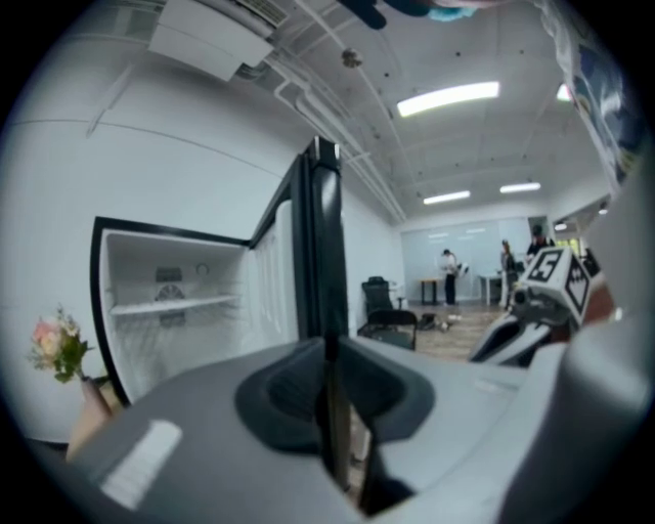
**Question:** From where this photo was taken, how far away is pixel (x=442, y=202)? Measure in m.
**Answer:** 4.067

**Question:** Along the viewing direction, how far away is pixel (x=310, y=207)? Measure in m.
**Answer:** 0.115

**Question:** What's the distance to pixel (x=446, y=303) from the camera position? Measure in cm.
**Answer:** 359.2

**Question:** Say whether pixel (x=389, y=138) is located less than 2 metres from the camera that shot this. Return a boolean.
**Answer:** False

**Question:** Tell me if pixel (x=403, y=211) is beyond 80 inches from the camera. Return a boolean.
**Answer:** True

